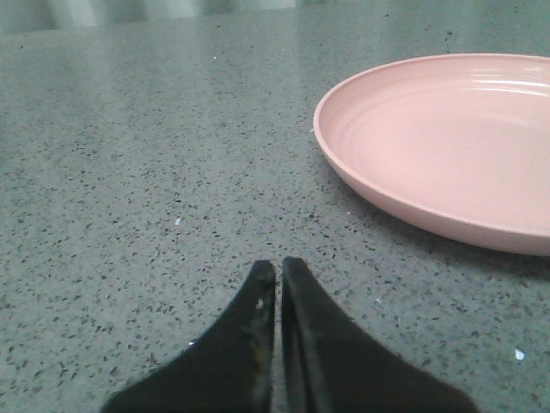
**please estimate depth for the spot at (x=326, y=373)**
61 millimetres

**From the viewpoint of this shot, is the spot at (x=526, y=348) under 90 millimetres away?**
no

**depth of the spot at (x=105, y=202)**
236 millimetres

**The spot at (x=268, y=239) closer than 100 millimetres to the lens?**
no

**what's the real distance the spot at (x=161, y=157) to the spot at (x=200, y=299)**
128 millimetres

